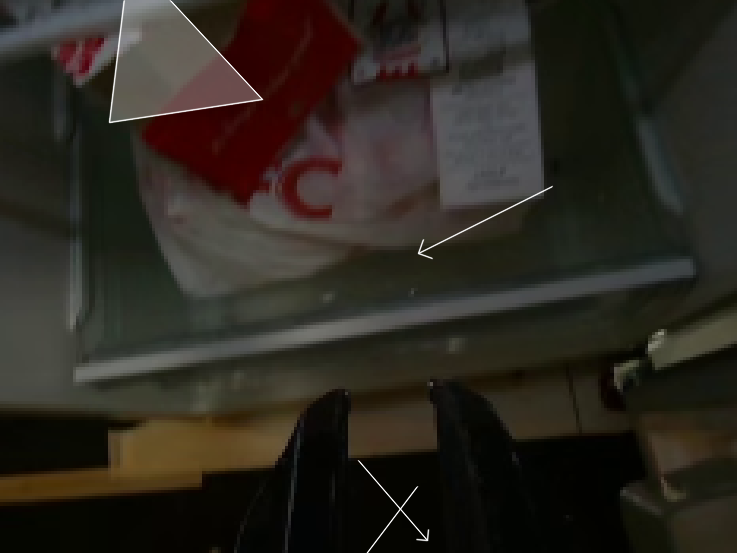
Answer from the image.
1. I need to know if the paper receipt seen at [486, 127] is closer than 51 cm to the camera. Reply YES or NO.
YES.
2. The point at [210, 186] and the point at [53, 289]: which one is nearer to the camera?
The point at [210, 186].
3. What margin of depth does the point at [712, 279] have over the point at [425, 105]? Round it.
Roughly 4 cm.
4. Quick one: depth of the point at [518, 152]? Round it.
Roughly 22 cm.
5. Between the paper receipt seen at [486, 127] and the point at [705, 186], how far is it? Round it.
Roughly 11 cm.
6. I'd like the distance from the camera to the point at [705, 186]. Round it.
Roughly 26 cm.
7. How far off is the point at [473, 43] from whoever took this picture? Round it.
Roughly 23 cm.
